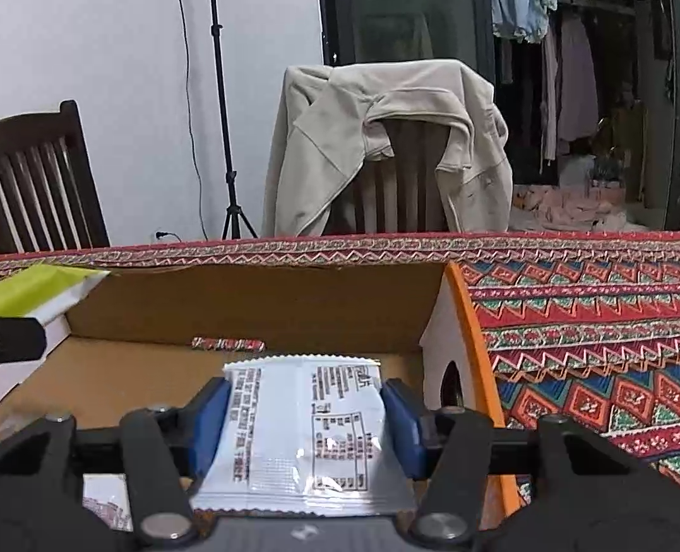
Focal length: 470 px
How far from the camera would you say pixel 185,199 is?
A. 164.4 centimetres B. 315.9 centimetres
A
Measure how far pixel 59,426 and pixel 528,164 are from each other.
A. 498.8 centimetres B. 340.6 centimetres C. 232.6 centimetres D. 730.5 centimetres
B
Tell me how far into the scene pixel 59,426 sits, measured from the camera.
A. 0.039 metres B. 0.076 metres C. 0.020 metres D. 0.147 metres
B
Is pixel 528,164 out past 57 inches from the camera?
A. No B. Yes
B
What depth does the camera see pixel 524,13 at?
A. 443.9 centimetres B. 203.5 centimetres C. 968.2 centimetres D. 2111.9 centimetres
B
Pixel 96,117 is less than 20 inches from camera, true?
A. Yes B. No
B
